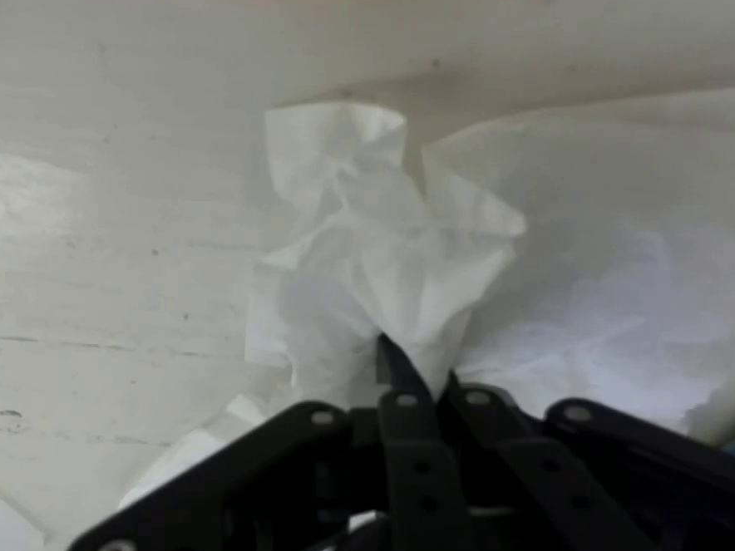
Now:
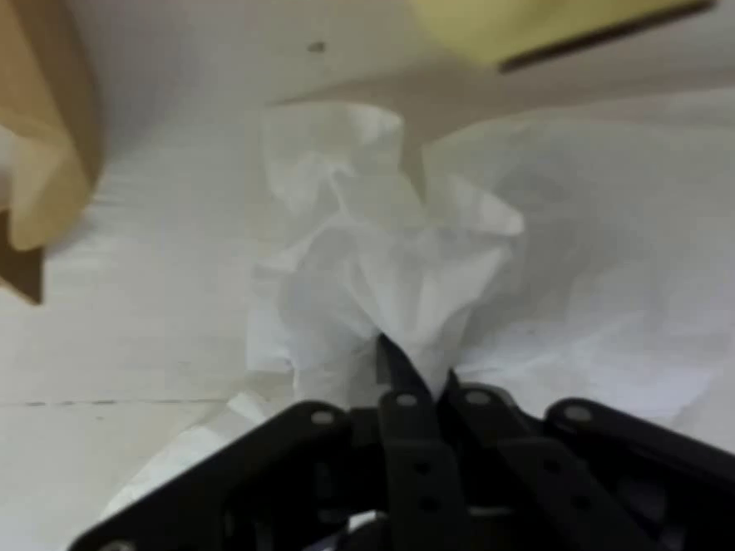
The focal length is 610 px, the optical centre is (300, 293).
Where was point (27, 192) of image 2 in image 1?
out of view
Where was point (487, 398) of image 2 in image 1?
on the gripper
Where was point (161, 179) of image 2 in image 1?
out of view
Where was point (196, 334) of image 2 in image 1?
[2, 264]
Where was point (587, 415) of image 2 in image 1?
on the gripper
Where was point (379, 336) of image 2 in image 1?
moved
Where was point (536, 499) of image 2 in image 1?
on the gripper
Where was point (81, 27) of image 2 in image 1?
out of view
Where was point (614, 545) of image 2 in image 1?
on the gripper
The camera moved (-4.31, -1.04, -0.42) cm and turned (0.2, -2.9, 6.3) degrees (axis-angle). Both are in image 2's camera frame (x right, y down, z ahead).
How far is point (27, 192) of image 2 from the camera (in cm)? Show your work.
In image 1: out of view, so can't triangulate
Estimated depth ≈ 12.7 cm
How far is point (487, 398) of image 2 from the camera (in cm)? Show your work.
In image 1: it moves with the camera, so can't triangulate
Estimated depth ≈ 12.7 cm
